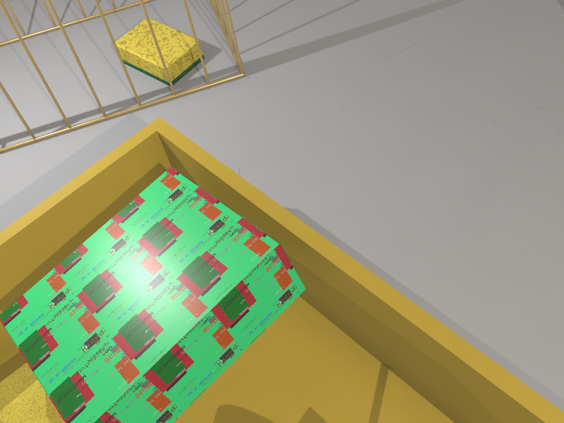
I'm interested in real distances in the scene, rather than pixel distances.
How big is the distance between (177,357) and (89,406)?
68mm

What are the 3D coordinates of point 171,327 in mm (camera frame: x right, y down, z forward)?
(-80, 84, 462)

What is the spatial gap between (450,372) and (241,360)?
0.666ft

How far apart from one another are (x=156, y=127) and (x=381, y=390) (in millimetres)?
323

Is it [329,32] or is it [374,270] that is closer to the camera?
[374,270]

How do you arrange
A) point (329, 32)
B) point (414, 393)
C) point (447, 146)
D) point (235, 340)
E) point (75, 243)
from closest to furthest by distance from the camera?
1. point (235, 340)
2. point (414, 393)
3. point (75, 243)
4. point (447, 146)
5. point (329, 32)

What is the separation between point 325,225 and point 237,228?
0.19 metres

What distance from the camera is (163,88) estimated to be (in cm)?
84.3

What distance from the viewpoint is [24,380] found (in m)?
0.56

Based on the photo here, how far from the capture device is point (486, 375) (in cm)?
43.0

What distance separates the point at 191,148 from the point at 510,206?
0.33 m

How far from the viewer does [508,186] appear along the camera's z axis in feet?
2.20

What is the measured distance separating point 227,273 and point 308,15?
21.09 inches

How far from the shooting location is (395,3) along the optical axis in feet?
2.91

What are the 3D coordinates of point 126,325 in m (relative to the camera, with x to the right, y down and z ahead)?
(-0.117, 0.086, 0.479)

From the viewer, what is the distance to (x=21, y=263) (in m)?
0.59

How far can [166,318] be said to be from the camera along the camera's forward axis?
18.48 inches

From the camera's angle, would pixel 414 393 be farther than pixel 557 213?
No

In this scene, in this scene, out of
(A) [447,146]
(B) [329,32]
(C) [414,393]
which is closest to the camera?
(C) [414,393]

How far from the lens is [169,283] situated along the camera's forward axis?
491 millimetres

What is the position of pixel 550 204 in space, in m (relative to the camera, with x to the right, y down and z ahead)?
(0.275, -0.008, 0.650)

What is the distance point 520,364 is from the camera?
1.816 feet

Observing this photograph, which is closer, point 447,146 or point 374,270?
point 374,270
